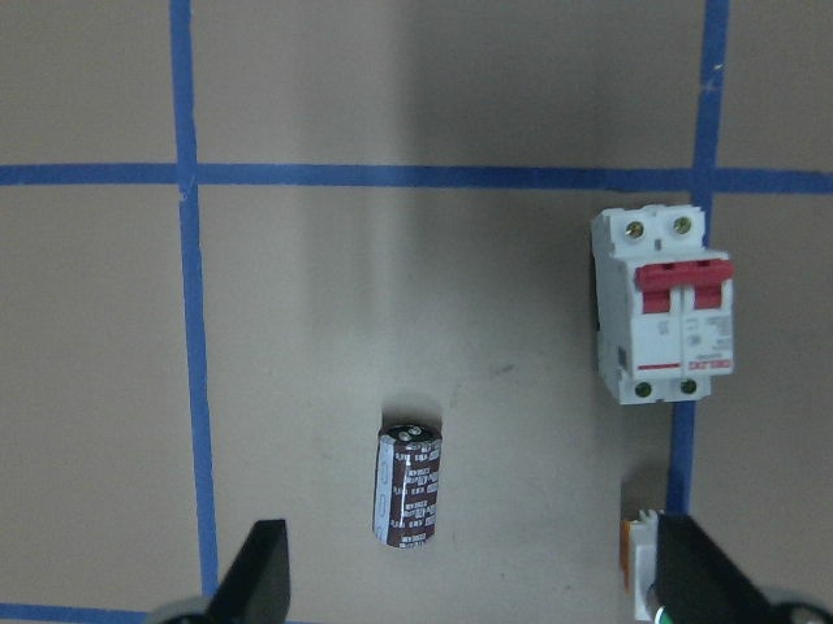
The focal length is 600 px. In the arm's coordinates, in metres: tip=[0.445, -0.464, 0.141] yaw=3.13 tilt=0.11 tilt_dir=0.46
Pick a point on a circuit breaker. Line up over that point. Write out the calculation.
Circuit breaker: at (660, 306)
Spot straight below the gripper: (472, 389)
Error right in the picture ≈ 0.073 m
Error up in the picture ≈ 0.047 m
Picture right, in the arm's axes = (cos(yaw), sin(yaw)) = (cos(3.13), sin(3.13)) = (-1.000, 0.012)
Picture up, in the arm's axes = (-sin(yaw), cos(yaw)) = (-0.012, -1.000)
Move = error right × picture right + error up × picture up = 0.073 × (-1.000, 0.012) + 0.047 × (-0.012, -1.000) = (-0.074, -0.046) m
Target = tip + move = (0.445, -0.464) + (-0.074, -0.046) = (0.371, -0.510) m
Length of the move = √((-0.074)² + (-0.046)²) = 0.087 m
Lined up before moving (within 0.02 m)? 0.087 ≥ 0.02, so no
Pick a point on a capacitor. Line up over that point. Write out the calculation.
Capacitor: at (409, 482)
Spot straight below the gripper: (472, 389)
Error right in the picture ≈ -0.029 m
Error up in the picture ≈ -0.040 m
Picture right, in the arm's axes = (cos(yaw), sin(yaw)) = (cos(3.13), sin(3.13)) = (-1.000, 0.012)
Picture up, in the arm's axes = (-sin(yaw), cos(yaw)) = (-0.012, -1.000)
Move = error right × picture right + error up × picture up = -0.029 × (-1.000, 0.012) + (-0.040) × (-0.012, -1.000) = (0.029, 0.040) m
Target = tip + move = (0.445, -0.464) + (0.029, 0.040) = (0.474, -0.424) m
Length of the move = √(0.029² + 0.040²) = 0.049 m
Lined up before moving (within 0.02 m)? 0.049 ≥ 0.02, so no
